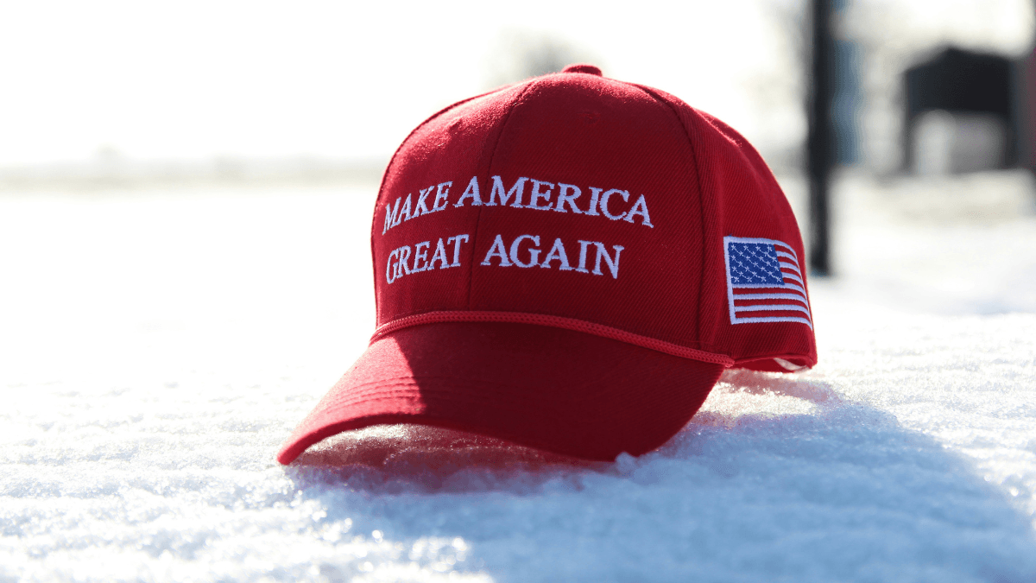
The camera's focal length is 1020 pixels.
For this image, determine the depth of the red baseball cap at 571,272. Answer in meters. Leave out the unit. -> 0.464
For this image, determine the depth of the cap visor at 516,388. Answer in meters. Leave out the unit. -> 0.428
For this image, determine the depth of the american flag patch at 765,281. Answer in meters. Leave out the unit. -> 0.505
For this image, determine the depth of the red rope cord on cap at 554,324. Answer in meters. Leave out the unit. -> 0.457
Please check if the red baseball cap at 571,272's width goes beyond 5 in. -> Yes
